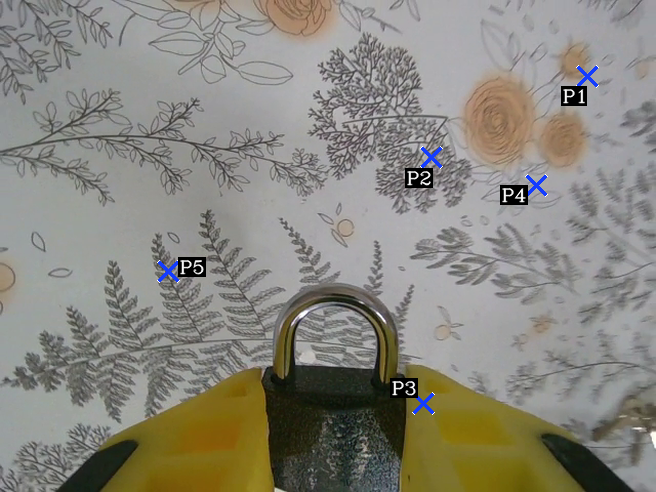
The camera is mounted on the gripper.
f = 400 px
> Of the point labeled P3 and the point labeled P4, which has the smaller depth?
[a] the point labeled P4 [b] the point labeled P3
b
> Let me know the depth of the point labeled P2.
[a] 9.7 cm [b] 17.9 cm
b
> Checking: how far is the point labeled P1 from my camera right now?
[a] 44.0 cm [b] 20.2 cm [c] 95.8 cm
b
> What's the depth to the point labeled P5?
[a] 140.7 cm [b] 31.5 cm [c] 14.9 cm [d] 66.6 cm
c
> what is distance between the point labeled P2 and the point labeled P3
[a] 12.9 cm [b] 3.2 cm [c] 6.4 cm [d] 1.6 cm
a
